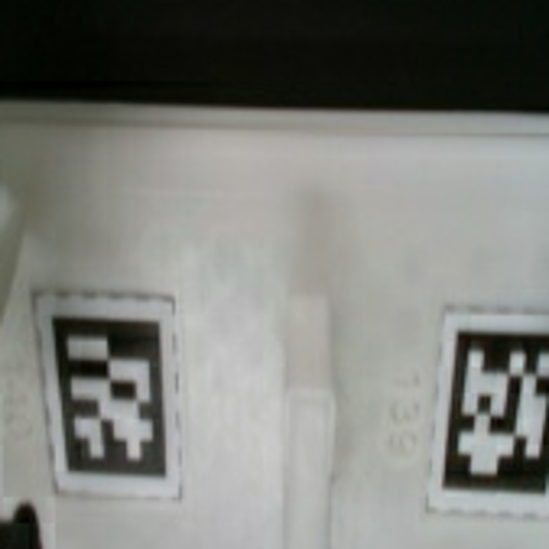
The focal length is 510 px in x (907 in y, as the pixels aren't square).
**Question:** Estimate the real-world distance between pixel column 505, row 404 and pixel column 193, row 225.
**Answer:** about 2.4 inches

**Question:** Work out how far pixel column 508, row 112 is from the camera's viewpoint.
**Answer:** about 3.7 inches

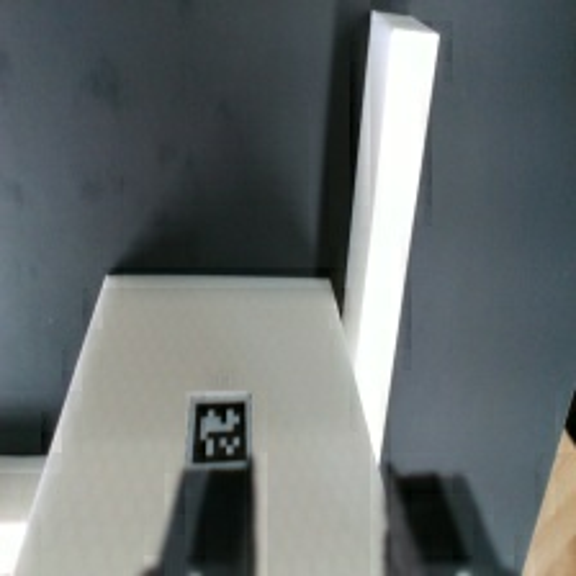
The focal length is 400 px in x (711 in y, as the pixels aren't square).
**Question:** Estimate the real-world distance between pixel column 518, row 171 and pixel column 91, row 374.
**Answer:** about 8.8 inches

**Question:** Work out how far pixel column 91, row 374 is from the camera's viewpoint.
**Answer:** about 6.4 inches

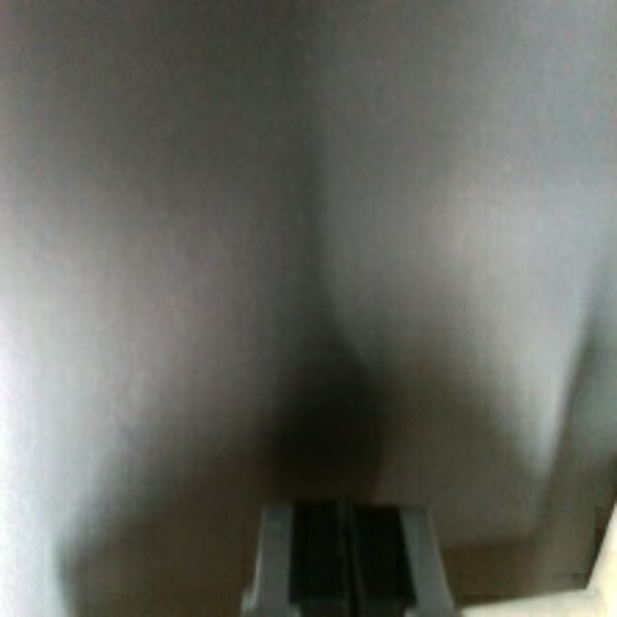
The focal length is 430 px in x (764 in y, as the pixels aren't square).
**Question:** Estimate the real-world distance between pixel column 472, row 216 and pixel column 510, row 97.
**Answer:** about 0.4 inches

**Question:** Work out how far pixel column 472, row 216 is from the camera's viewpoint.
**Answer:** about 2.8 inches

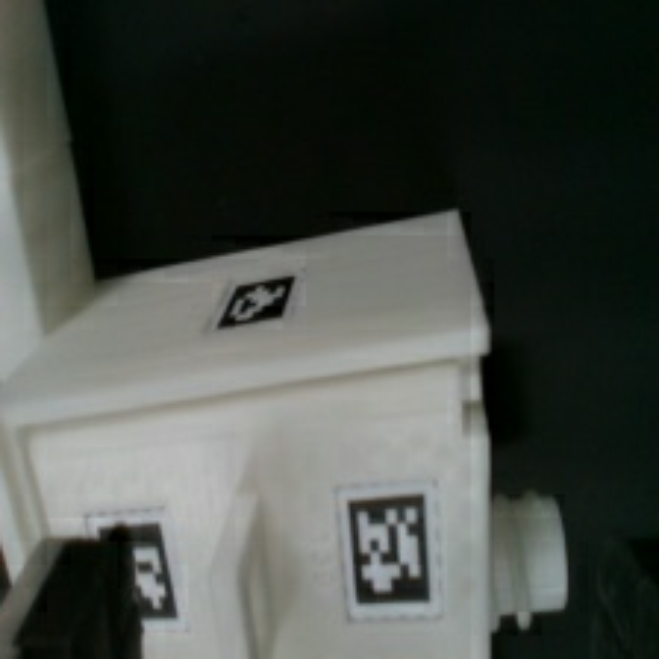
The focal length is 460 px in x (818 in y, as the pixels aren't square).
**Question:** Estimate the real-world distance between pixel column 522, row 69 and pixel column 589, row 298.
**Answer:** about 2.0 inches

**Question:** Work out how far pixel column 195, row 163 is from the camera's viewpoint.
**Answer:** about 6.5 inches

